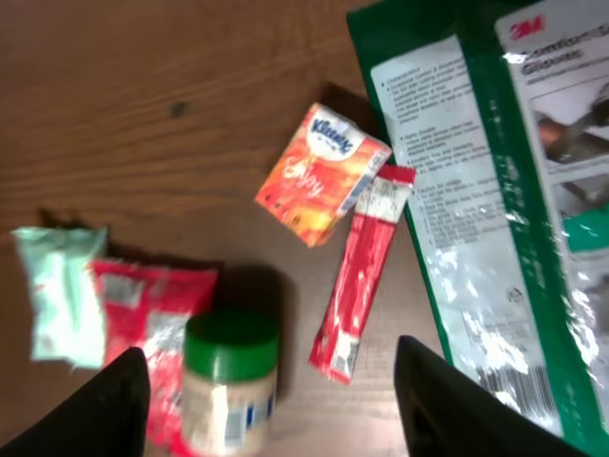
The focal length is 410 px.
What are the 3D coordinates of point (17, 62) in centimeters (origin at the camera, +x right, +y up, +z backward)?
(-25.2, 14.6, -33.4)

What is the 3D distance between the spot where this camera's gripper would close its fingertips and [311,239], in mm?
165

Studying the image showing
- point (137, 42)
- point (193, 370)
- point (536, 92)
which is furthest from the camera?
point (137, 42)

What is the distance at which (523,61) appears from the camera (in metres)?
0.229

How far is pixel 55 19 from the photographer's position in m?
0.317

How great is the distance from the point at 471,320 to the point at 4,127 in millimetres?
414

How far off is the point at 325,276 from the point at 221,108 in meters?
0.141

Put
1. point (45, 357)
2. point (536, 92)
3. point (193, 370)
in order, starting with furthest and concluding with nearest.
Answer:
point (45, 357) > point (193, 370) > point (536, 92)

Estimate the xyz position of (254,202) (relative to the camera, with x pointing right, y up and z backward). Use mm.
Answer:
(-37, 19, -298)

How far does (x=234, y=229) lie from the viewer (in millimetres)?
306

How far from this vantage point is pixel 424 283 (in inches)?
10.64

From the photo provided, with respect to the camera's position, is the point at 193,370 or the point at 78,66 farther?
the point at 78,66

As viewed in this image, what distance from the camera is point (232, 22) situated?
28.0cm

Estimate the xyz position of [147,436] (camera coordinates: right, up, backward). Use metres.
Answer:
(-0.143, -0.189, -0.361)

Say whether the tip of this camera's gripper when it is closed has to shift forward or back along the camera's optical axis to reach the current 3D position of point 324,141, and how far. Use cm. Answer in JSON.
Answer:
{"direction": "forward", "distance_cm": 15.2}

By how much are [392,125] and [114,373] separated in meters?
0.222

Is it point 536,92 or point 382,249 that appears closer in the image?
point 536,92

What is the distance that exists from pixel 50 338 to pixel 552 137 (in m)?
0.397

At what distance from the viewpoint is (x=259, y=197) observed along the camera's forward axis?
269 mm

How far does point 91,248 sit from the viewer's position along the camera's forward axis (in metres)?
0.326

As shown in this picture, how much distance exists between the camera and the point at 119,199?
12.93 inches

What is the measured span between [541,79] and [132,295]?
0.975 ft

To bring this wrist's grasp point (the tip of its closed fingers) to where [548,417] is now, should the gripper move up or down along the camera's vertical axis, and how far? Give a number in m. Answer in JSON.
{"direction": "down", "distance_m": 0.076}

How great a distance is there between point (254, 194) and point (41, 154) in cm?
20.7

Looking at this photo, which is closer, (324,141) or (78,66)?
(324,141)

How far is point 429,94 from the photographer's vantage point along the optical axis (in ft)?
0.805

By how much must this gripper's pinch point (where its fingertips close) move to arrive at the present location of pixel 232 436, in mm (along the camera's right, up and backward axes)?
(-37, -100, -169)
